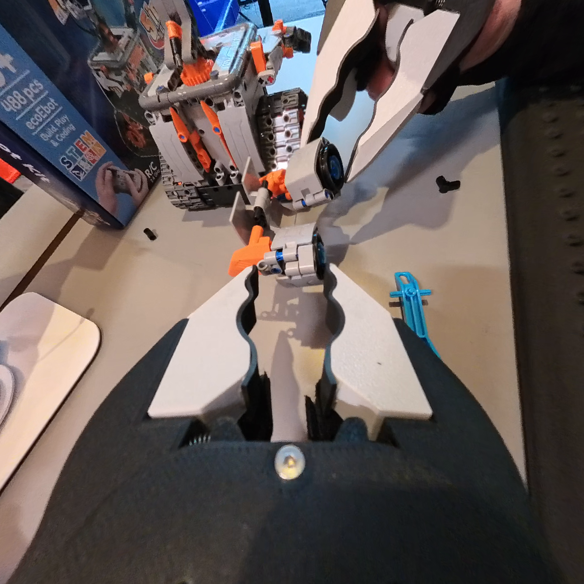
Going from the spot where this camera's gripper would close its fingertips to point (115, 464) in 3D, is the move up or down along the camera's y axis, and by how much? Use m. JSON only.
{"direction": "down", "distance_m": 0.052}

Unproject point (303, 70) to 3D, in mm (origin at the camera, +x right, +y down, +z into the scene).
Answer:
(18, -350, 387)

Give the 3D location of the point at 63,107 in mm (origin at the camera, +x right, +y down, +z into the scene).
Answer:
(-216, -175, 232)

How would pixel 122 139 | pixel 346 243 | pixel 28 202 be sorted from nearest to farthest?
1. pixel 346 243
2. pixel 122 139
3. pixel 28 202

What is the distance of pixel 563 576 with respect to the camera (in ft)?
0.358

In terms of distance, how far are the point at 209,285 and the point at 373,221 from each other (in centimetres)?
17.0

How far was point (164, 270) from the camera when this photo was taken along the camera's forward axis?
10.42 inches

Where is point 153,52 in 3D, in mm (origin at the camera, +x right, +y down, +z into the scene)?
(-172, -297, 303)

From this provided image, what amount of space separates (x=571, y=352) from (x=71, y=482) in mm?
222

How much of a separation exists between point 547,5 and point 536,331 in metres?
0.238

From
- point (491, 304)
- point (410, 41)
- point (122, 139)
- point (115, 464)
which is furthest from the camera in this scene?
point (122, 139)

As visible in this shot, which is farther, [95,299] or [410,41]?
[95,299]

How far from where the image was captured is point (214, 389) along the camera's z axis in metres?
0.067

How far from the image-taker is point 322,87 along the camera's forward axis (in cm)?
17.3

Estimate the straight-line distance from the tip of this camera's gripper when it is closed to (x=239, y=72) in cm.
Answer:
15.1

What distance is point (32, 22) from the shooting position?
0.668 feet

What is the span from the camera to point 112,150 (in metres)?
0.281

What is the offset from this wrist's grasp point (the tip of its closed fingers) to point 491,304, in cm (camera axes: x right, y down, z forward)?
(14.4, 2.5, 2.5)

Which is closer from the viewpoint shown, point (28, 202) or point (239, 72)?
point (239, 72)

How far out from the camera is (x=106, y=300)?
0.865ft

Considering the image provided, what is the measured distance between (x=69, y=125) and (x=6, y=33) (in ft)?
0.204

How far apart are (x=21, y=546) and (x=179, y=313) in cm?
19.3

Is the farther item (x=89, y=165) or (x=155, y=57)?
(x=155, y=57)

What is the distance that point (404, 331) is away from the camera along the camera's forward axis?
0.087 meters

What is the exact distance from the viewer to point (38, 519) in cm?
18.1

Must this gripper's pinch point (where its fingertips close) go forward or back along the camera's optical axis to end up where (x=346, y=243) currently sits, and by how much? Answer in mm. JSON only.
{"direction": "forward", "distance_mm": 77}

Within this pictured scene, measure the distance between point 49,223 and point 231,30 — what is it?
0.360 metres
